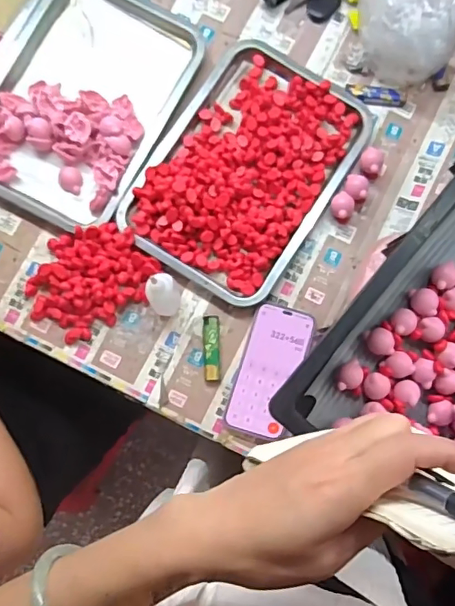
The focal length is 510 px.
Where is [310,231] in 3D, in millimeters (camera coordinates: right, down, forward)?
(110, -90, 669)

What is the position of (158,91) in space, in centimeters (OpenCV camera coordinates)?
(-8.5, -27.4, 72.7)

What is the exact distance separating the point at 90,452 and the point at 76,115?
469mm

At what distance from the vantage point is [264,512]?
0.714 ft

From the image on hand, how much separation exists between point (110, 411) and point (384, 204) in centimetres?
50.0

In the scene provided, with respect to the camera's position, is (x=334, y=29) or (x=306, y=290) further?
(x=334, y=29)

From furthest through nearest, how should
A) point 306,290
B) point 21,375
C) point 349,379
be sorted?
point 21,375, point 306,290, point 349,379

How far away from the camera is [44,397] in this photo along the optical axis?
2.450 ft

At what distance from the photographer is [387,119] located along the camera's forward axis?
707 mm

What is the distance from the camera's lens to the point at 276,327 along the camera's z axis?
0.630 meters

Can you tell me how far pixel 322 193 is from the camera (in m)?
0.666

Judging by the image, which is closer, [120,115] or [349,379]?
[349,379]

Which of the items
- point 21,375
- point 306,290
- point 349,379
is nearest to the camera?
point 349,379

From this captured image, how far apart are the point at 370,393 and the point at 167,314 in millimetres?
272

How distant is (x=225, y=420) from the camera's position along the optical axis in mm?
613

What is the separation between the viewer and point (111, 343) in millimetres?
656

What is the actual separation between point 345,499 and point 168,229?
0.496 m

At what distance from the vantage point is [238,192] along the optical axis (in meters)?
0.669

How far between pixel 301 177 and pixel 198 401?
0.312 metres

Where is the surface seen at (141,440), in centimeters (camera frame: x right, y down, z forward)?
(-22.4, 37.1, 136.0)

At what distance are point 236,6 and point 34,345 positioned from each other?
0.535 metres

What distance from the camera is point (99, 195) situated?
2.243 ft

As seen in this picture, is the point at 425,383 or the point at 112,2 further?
the point at 112,2
